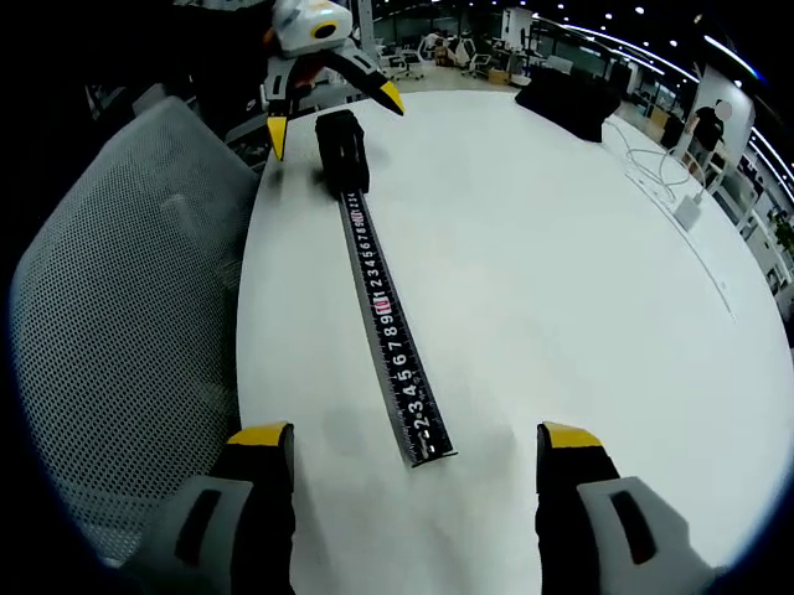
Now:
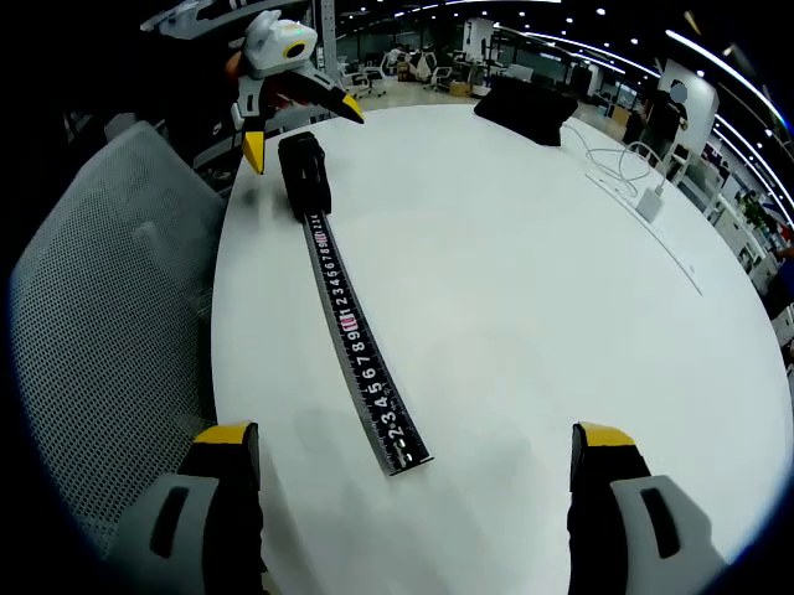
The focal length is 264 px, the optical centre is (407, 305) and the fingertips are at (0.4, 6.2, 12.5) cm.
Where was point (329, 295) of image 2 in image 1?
[363, 276]
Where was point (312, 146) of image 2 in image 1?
[351, 124]
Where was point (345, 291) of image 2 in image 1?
[380, 273]
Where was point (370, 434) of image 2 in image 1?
[395, 423]
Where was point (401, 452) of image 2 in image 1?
[424, 443]
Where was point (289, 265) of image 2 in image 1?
[322, 243]
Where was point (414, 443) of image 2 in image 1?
[439, 435]
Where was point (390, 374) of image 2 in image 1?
[421, 363]
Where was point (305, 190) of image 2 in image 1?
[343, 168]
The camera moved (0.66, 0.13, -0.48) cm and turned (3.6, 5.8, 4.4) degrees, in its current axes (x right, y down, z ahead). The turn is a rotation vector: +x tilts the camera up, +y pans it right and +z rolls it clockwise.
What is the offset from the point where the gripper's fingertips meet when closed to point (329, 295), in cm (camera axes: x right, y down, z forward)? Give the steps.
Match in image 1: (363, 276)
Lens distortion: small
Without the rotation = (363, 276) rotated by (-3.6, -5.8, -4.4) degrees = (334, 297)
Parallax in x = 334 - 329 = 5 px, too small to triangulate
Depth ≈ 19.7 cm
Right of the camera ≈ -6.0 cm
Down from the camera ≈ -0.8 cm
Offset = (right, down, depth) - fingertips = (-6.0, -0.8, 19.7) - (0.4, 6.2, 12.5) = (-6.4, -7.0, 7.2) cm
Between the fingers? no
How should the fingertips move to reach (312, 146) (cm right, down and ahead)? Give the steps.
Match in image 1: (351, 124)
Lens distortion: too large to triangulate
Depth ≈ 22.3 cm
Right of the camera ≈ -9.8 cm
Down from the camera ≈ -16.3 cm
Offset = (right, down, depth) - fingertips = (-9.8, -16.3, 22.3) - (0.4, 6.2, 12.5) = (-10.2, -22.5, 9.8) cm
Between the fingers? no
